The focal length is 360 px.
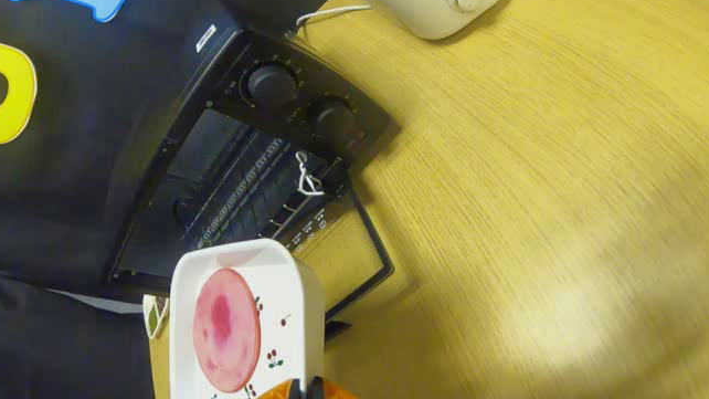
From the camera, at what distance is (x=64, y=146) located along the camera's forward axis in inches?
22.03

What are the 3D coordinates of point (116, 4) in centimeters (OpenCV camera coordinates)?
(-41.4, -43.5, 44.2)

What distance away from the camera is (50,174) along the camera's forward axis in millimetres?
572

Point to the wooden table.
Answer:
(595, 198)

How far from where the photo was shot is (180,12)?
0.512 metres

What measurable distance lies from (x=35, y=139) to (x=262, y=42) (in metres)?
0.696

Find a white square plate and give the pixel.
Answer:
[247, 275]

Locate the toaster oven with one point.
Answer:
(253, 165)

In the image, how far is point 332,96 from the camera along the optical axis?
239 millimetres

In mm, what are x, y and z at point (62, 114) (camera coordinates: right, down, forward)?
(-581, -225, 521)

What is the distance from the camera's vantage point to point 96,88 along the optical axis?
53.0 centimetres

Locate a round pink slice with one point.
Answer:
[225, 329]

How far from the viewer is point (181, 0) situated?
49.6cm

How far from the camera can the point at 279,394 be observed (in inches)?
4.47

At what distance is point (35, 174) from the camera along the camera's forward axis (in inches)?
21.74
